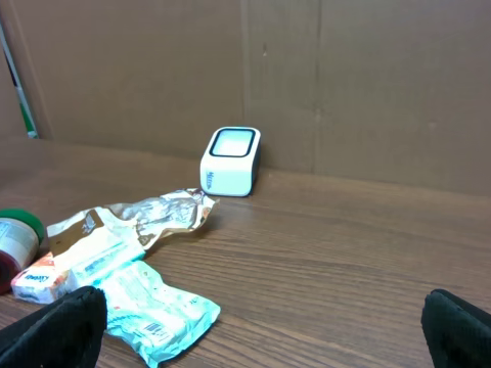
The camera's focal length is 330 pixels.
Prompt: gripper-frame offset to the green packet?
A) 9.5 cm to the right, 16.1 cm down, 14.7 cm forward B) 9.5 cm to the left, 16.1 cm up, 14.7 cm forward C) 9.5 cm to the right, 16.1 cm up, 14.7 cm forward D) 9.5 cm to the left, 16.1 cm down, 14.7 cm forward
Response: D

